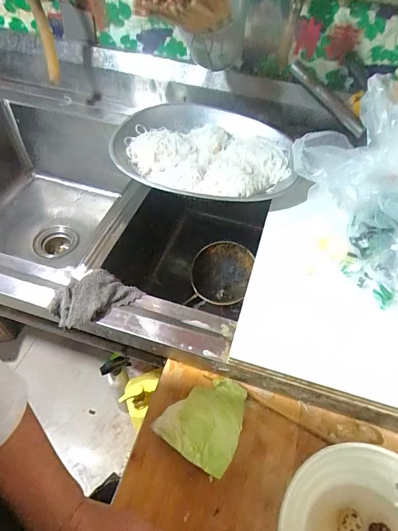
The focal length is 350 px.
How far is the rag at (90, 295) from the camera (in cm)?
53.5
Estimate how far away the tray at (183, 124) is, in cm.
72.1
